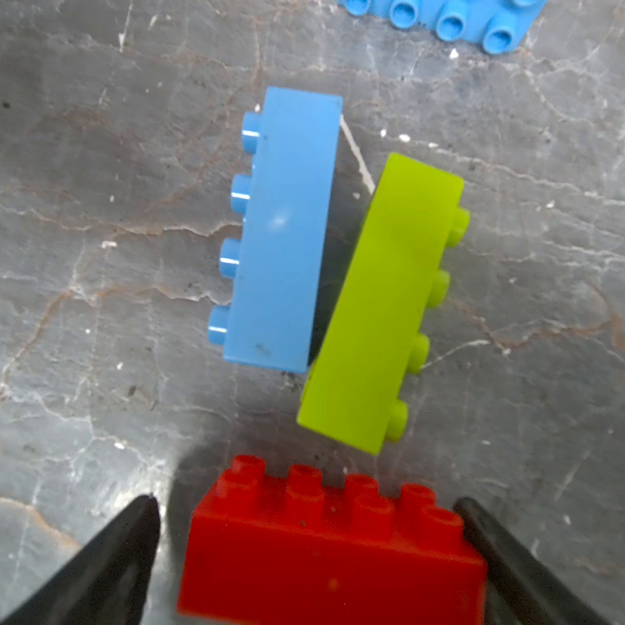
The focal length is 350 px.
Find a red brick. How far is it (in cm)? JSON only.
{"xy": [331, 552], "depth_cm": 7.3}
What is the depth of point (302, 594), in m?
0.073
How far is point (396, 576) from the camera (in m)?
0.073
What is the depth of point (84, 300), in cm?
11.1
